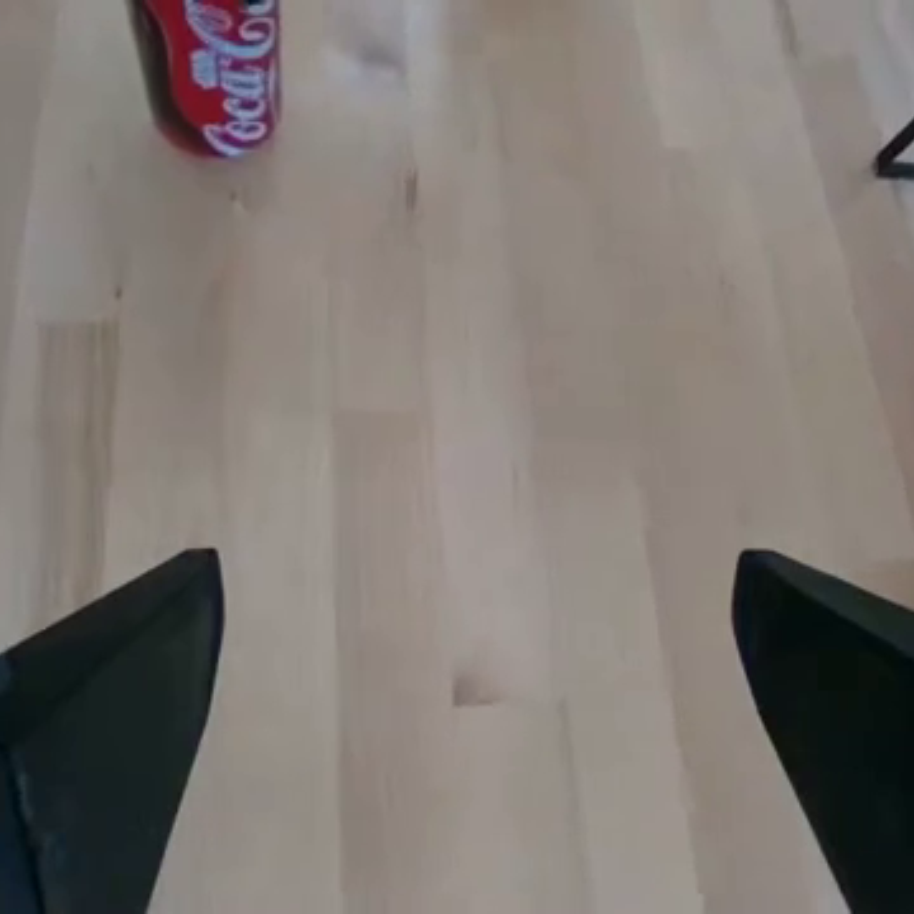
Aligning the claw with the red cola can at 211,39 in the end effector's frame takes 0.09 m left and 0.10 m up.
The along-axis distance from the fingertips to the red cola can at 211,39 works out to 0.28 m.
